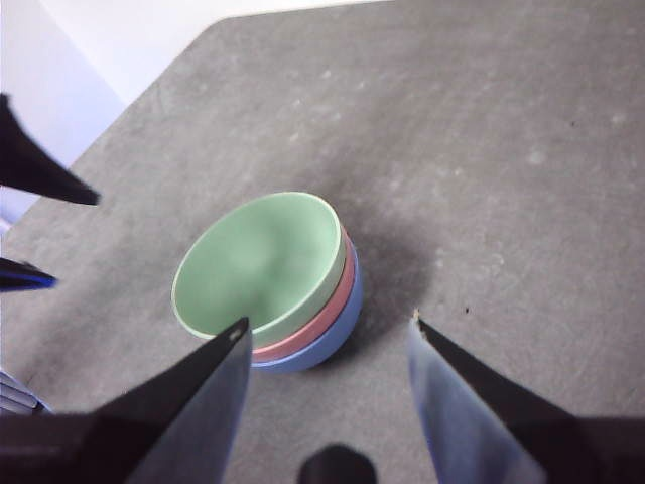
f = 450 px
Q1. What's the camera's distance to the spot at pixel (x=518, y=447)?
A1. 7 cm

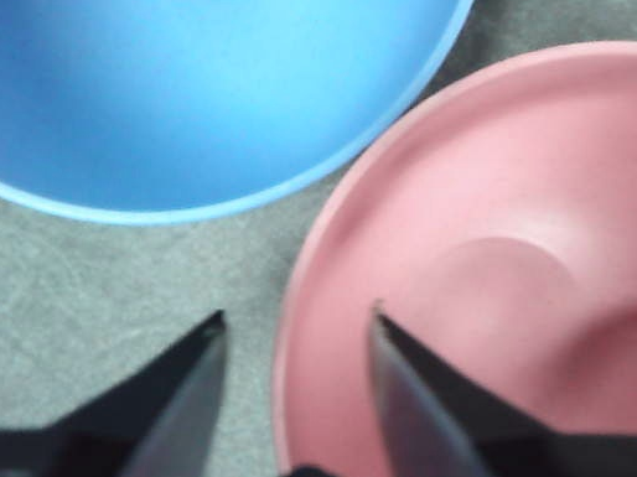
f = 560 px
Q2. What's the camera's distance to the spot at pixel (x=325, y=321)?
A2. 16 cm

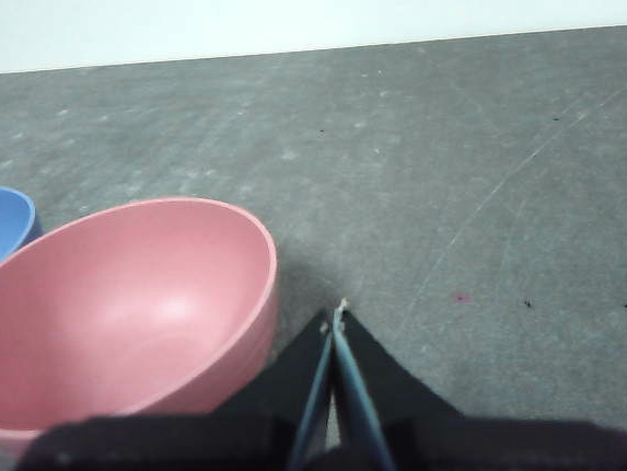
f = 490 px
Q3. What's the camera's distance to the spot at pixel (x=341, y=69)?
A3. 66 cm

